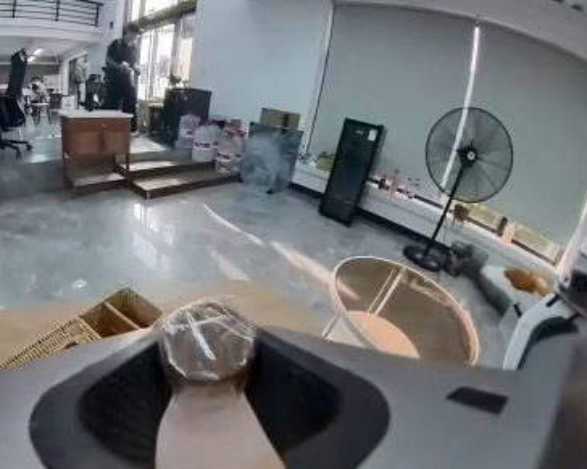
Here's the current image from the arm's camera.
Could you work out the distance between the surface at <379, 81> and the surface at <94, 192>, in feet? 11.5 ft.
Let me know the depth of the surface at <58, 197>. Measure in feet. 4.9 ft.
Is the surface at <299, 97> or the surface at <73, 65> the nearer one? The surface at <299, 97>.
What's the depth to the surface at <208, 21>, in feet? 10.1 ft.
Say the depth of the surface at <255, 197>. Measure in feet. 9.3 ft.
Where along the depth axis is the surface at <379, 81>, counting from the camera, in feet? 9.1 ft.
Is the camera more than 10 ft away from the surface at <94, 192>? No.
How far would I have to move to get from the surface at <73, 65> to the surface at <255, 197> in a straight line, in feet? 25.6 ft.
